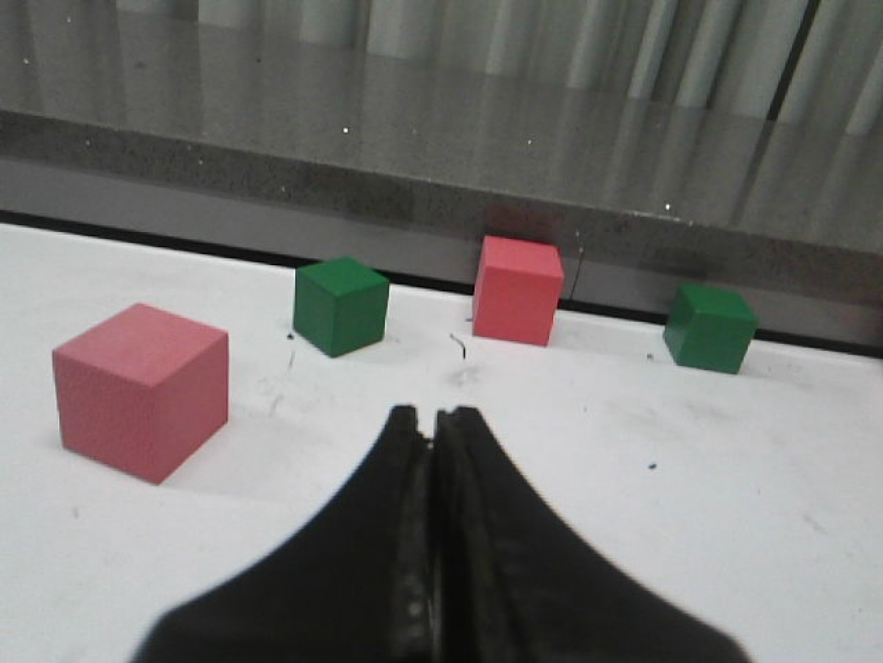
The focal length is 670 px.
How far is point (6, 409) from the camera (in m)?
0.372
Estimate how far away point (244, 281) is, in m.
0.543
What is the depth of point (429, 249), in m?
0.571
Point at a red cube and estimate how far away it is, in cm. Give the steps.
Position in the image: (140, 379)
Edges: (52, 361), (226, 419)
Span in pixels = √((226 - 52)² + (419 - 361)²) = 183 px
True span ≈ 9.3 cm
Depth = focal length · true span / span in pixels = 670 · 9.3 / 183 = 34.0 cm
